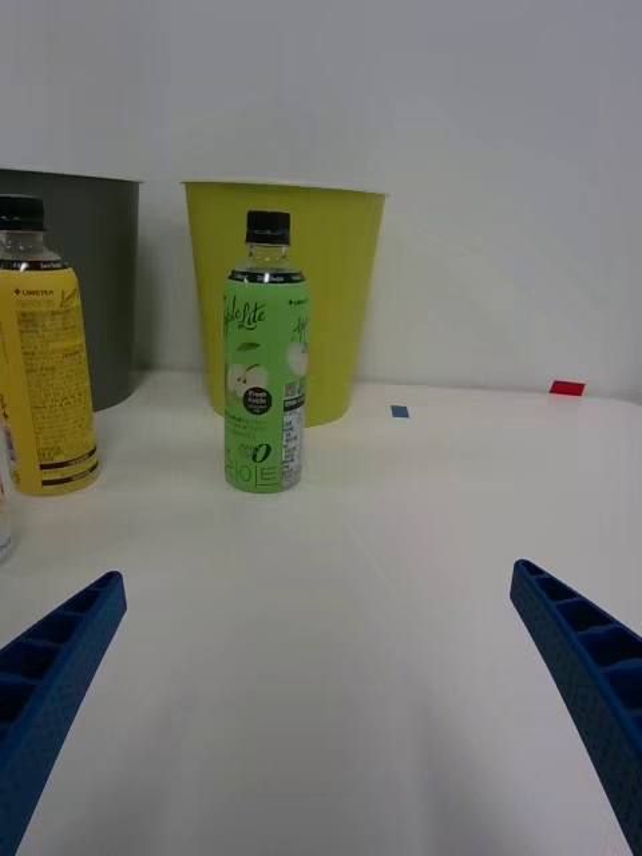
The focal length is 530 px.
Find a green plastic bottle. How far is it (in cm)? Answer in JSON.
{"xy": [265, 361], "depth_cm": 36.9}
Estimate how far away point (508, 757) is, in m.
0.224
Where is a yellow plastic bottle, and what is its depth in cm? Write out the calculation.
Pixel: (46, 367)
Edges: (26, 197), (55, 495)
Size in pixels = sqrt((55 - 26)^2 + (495 - 197)^2) = 299 px
True size: about 20.7 cm
Depth = focal length * true size / size in pixels = 530 * 20.7 / 299 = 36.7 cm
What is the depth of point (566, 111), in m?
0.576
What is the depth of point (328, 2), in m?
0.539
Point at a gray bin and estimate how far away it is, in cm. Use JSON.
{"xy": [94, 288], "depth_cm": 50.6}
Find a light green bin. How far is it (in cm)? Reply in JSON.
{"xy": [333, 294], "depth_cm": 49.8}
